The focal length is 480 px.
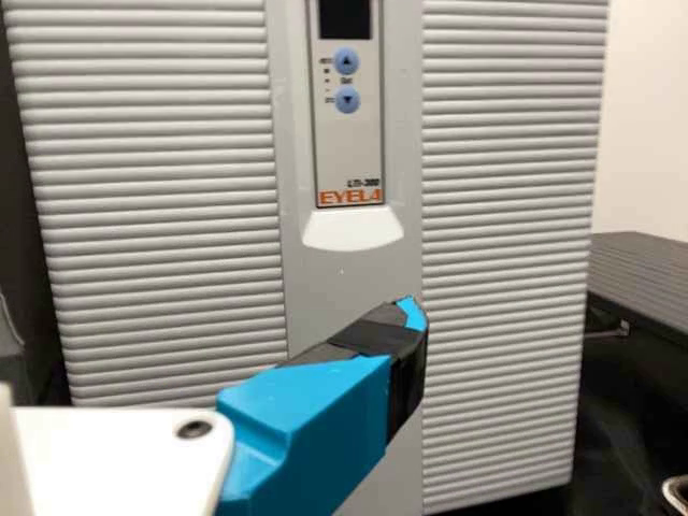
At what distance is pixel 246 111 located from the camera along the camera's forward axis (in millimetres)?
250

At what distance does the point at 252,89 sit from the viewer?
0.248 meters

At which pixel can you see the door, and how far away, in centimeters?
[505, 194], 28.9 centimeters

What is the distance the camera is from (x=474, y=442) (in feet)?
1.059

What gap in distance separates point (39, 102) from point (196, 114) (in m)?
0.073

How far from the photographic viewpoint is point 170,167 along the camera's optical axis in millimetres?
249

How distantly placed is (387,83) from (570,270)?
16.7 cm

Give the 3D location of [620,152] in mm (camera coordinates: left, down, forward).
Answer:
(-401, -148, 695)

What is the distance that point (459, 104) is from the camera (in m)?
0.272

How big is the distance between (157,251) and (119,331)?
50mm

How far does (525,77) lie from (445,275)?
122mm

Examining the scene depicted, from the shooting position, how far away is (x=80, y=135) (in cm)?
23.9

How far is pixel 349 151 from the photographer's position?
266 millimetres

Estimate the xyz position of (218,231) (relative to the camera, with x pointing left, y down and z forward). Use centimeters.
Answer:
(6.6, -1.3, 26.0)

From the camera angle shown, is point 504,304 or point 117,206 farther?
point 504,304

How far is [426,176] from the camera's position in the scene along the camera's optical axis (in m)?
0.276

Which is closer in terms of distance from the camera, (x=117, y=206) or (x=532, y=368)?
(x=117, y=206)
